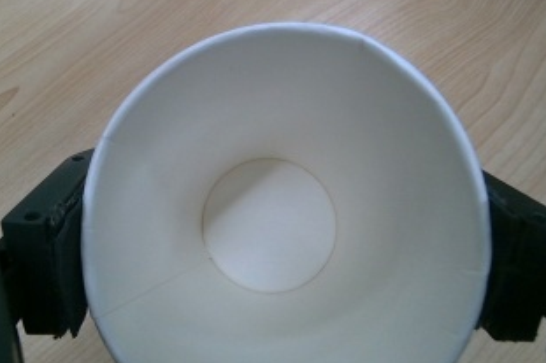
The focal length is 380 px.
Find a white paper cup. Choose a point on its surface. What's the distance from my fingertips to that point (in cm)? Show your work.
Where the fingertips would meet: pixel (253, 188), depth ≈ 11.4 cm
White paper cup: pixel (287, 228), depth ≈ 12.3 cm
Ahead = object depth − fingertip depth = 12.3 − 11.4 = 0.9 cm
Right of the fingertips ≈ 1.2 cm
Down from the fingertips ≈ 1.4 cm
Straight-line distance = √(ahead² + right² + down²) = √(0.9² + 1.2² + 1.4²) = 2.1 cm
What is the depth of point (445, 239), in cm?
7.6
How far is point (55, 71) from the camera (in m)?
0.186
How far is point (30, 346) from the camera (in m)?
0.153
